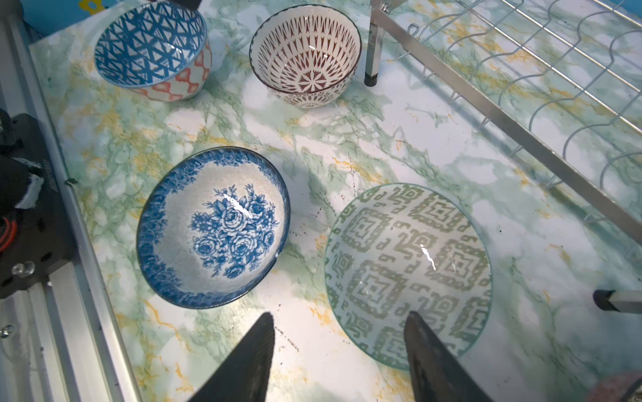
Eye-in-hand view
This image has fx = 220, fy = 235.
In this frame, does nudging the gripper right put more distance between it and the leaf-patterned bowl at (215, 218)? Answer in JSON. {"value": true}
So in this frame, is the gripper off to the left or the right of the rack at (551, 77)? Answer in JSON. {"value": "left"}
